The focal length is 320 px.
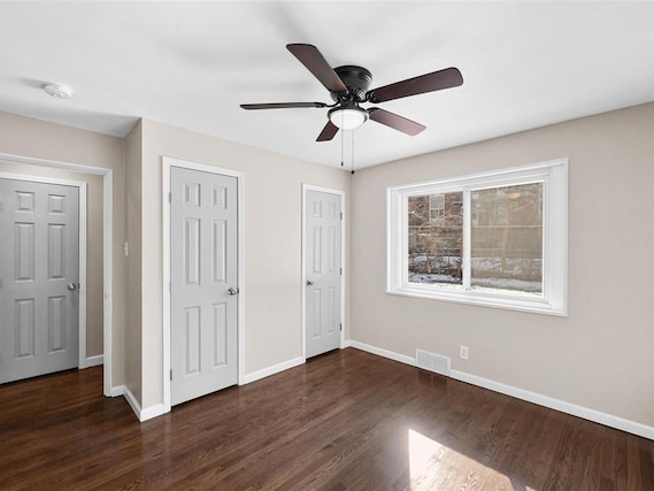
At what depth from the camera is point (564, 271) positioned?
2613mm

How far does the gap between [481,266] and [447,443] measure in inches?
68.8

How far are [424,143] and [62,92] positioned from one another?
115 inches

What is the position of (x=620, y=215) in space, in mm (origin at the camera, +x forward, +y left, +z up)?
(2354, -2215, 226)

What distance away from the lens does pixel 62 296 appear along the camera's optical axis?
11.6 feet

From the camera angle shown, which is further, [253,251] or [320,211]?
[320,211]

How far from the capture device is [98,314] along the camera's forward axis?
12.2 feet

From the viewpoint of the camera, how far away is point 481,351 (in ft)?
10.2

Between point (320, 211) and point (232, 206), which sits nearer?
point (232, 206)

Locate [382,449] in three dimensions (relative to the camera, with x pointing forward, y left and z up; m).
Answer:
(2.20, -0.39, -1.41)

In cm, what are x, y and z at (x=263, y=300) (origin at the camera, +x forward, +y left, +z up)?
(342, 67, -59)

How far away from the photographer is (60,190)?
351 centimetres

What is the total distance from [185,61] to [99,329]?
11.0ft

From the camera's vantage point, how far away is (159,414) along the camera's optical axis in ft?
8.72

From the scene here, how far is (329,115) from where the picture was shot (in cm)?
190

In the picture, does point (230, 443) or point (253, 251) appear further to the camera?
point (253, 251)

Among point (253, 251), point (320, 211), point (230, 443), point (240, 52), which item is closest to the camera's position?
point (240, 52)

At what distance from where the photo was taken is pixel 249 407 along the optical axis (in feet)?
9.13

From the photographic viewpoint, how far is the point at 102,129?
9.27 ft

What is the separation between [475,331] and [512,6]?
270cm

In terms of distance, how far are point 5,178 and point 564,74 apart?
4800mm

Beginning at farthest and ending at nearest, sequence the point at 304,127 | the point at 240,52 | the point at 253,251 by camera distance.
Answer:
the point at 253,251, the point at 304,127, the point at 240,52

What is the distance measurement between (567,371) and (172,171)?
12.2ft
